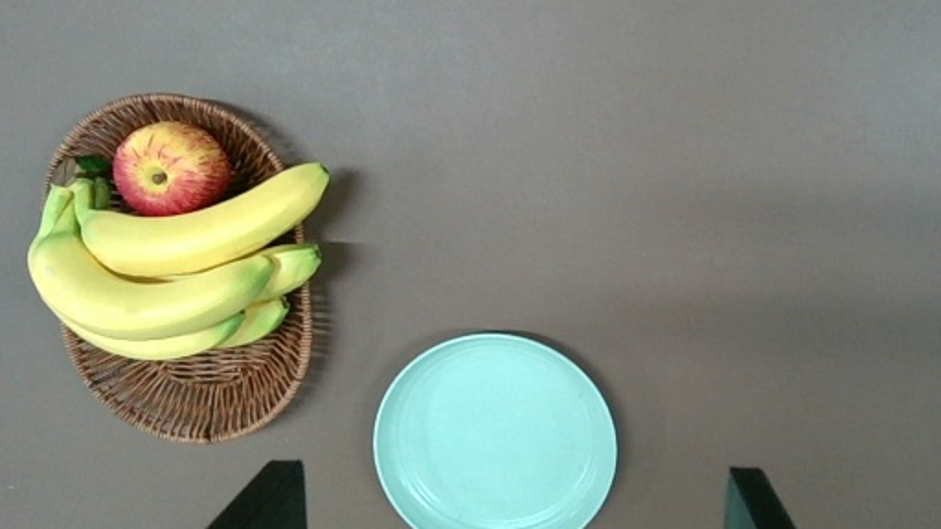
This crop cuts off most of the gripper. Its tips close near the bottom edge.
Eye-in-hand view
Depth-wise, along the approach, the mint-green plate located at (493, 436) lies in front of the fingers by 17 inches.
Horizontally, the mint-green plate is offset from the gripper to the left.
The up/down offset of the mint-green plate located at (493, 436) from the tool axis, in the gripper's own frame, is 6 inches down.
